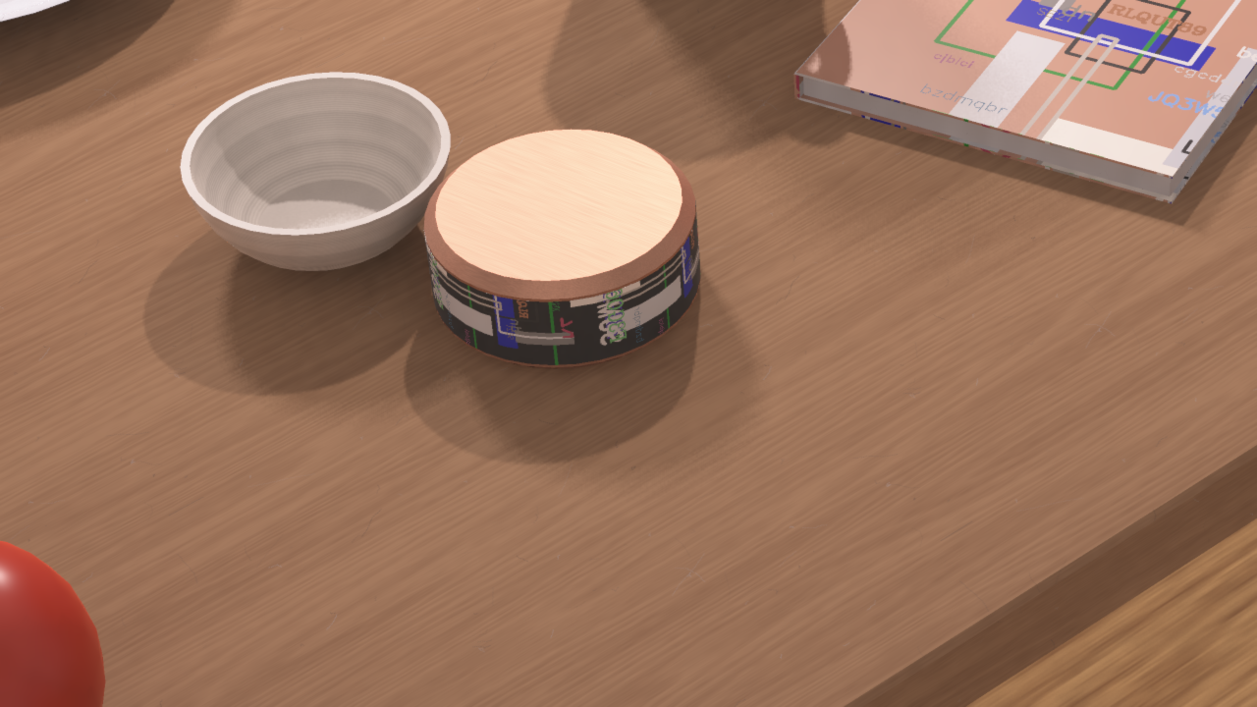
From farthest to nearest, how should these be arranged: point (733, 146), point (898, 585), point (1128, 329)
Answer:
point (733, 146) → point (1128, 329) → point (898, 585)

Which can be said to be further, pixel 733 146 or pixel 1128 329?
pixel 733 146

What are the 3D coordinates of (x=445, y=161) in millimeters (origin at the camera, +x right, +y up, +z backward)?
(-58, 61, -1107)

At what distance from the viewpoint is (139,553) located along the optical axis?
3.361ft

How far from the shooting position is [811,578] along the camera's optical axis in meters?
0.996

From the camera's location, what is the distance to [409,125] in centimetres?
114.1

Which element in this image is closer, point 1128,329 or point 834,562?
point 834,562

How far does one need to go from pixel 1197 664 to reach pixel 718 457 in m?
0.914

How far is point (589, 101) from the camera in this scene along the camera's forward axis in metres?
1.182

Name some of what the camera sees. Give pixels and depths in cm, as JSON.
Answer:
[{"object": "can", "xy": [563, 248], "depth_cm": 106.4}]

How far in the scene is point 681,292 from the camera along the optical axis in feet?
3.535

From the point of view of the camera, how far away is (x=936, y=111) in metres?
1.146

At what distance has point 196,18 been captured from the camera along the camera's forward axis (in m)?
1.238

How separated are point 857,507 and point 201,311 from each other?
9.06 inches

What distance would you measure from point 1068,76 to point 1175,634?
32.04 inches

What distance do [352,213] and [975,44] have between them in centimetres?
21.8

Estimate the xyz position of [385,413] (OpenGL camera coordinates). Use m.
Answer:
(-0.074, -0.018, -1.065)

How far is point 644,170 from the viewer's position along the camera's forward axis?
109.2 centimetres
